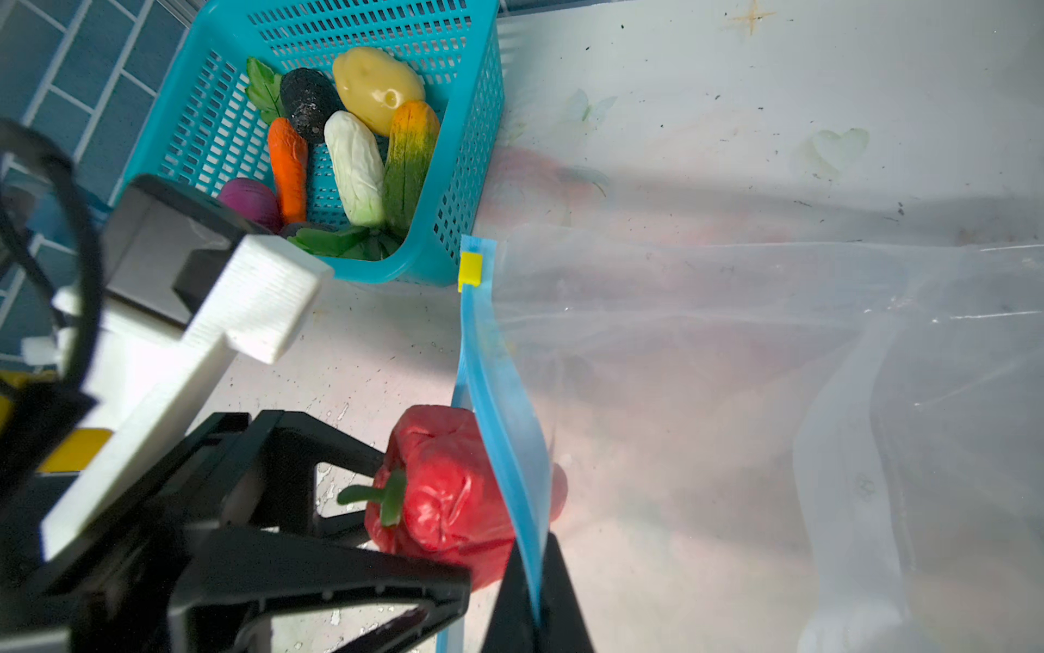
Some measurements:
With pixel rows counted downward from the top edge, which has the larger row number, the food located at <375, 80> or the red pepper located at <436, 511>?
Answer: the red pepper
With fake shallow focus locked on the nearest part of the scene, which of the red pepper located at <436, 511> or the food located at <375, 80> would look crisper?
Answer: the red pepper
If a ripple spread out evenly in all directions from the camera, which object would it pass second, the food located at <375, 80> or the red pepper located at <436, 511>?
Answer: the food
To put the teal basket located at <204, 134> dead centre, is aiming the camera a bit more to the left the correct fix?
Answer: yes
